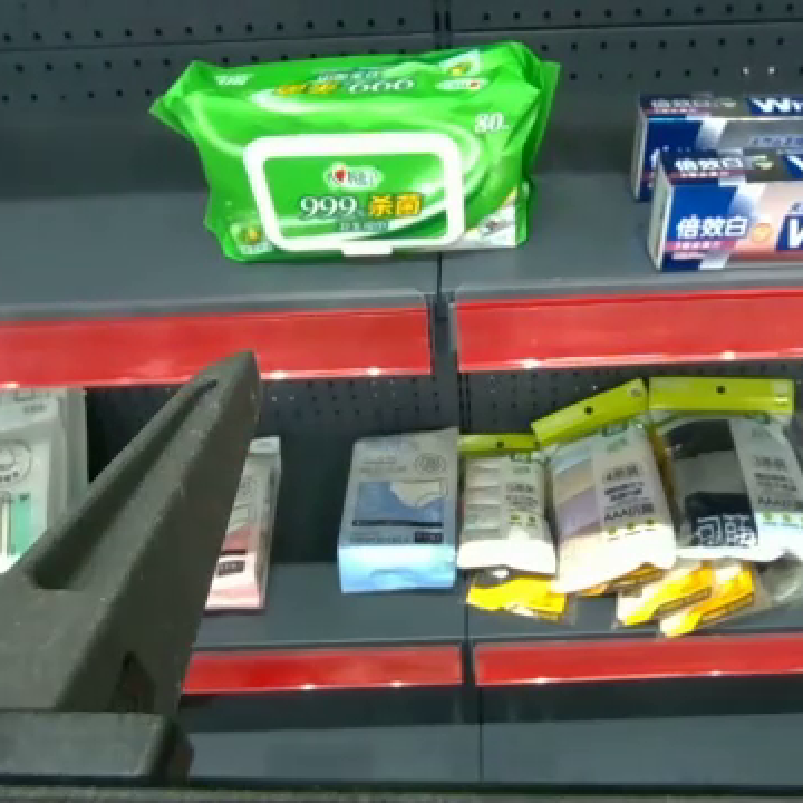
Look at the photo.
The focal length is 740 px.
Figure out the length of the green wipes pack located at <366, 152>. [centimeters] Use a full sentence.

The longest measurement of the green wipes pack located at <366, 152> is around 18.5 cm.

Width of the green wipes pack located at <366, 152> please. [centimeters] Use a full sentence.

Side to side, the width of the green wipes pack located at <366, 152> is about 11.0 cm.

